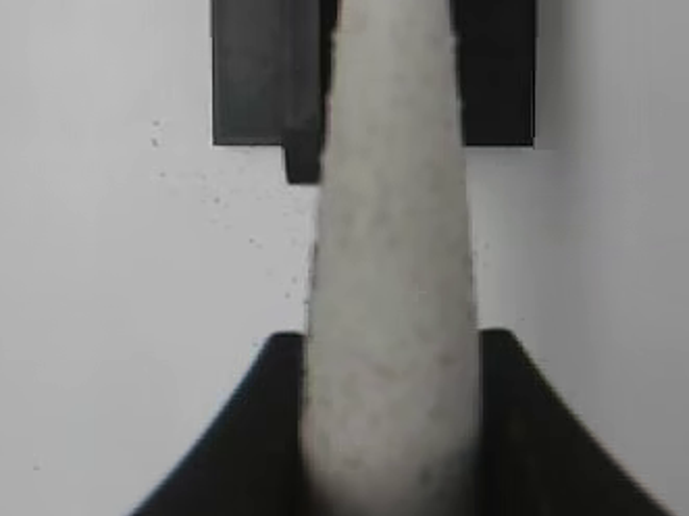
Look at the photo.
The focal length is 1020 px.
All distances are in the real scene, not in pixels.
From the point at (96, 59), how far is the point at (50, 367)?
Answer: That's roughly 7.6 centimetres.
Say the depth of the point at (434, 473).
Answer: The depth is 9.3 centimetres.
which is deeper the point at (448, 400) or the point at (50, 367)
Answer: The point at (50, 367), by depth.
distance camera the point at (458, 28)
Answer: 23.5 centimetres from the camera.
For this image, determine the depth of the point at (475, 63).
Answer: The camera is 23.6 centimetres from the point at (475, 63).
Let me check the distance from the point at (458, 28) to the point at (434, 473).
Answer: approx 16.0 centimetres
